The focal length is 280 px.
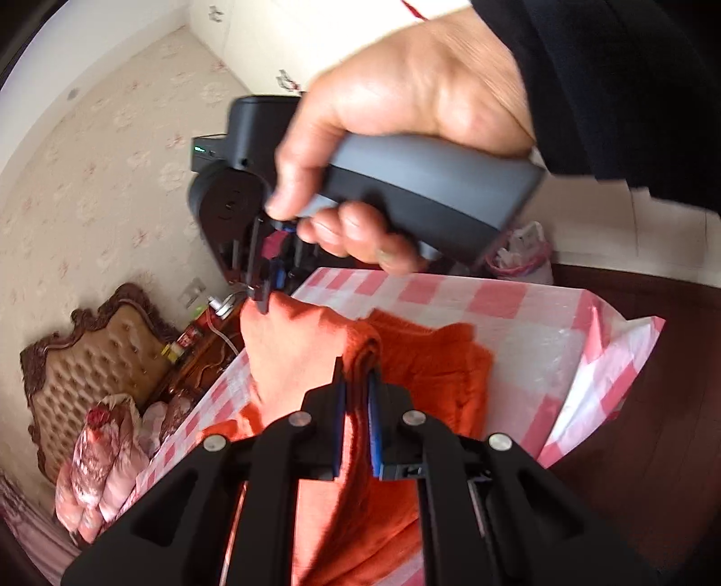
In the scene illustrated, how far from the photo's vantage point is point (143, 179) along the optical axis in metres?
1.181

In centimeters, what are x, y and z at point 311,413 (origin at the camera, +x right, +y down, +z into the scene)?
(-1.5, 3.7, 8.2)

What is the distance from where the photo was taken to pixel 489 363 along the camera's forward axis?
7.12 inches

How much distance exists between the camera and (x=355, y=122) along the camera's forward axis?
78mm

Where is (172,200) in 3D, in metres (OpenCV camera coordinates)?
(-1.096, -0.572, 1.300)

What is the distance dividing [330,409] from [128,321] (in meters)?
1.707

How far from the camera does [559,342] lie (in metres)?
0.168

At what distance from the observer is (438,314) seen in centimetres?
28.3

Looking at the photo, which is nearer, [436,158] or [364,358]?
[436,158]

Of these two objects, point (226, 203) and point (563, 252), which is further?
point (563, 252)

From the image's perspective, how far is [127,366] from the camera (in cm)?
118.7

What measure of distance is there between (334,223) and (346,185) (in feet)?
0.053

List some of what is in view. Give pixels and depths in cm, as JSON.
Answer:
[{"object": "pink-and-white checked cloth", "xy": [517, 315], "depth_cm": 21.3}]

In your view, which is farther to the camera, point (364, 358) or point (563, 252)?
point (563, 252)

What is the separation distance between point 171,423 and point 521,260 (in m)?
1.622

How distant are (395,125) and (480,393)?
0.168 meters

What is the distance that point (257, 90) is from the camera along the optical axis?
1.339 metres

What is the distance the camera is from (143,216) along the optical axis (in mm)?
1224
